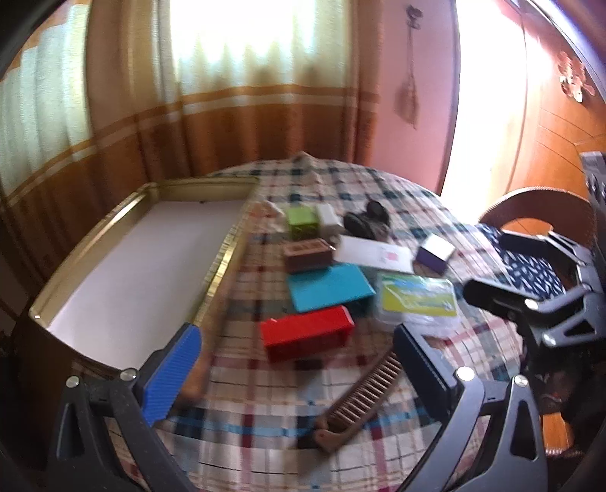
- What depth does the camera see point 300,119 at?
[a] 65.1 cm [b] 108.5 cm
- [a] 65.1 cm
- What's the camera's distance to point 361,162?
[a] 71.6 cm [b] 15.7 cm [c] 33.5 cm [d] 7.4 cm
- [a] 71.6 cm
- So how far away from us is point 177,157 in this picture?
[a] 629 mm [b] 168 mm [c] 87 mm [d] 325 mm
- [a] 629 mm
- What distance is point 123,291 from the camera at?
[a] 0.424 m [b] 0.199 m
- [b] 0.199 m
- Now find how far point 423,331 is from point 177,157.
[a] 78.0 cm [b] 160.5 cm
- [a] 78.0 cm
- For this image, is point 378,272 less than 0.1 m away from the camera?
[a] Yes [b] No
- [b] No
